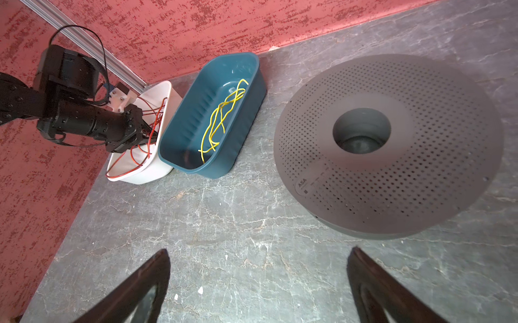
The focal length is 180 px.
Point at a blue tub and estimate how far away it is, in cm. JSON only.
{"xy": [243, 131], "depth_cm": 33.7}
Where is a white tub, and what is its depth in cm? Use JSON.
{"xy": [146, 175], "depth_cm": 38.6}
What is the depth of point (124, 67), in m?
0.661
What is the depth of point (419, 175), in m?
0.158
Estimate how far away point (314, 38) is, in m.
0.381
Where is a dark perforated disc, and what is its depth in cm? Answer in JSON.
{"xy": [392, 182], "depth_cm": 16.5}
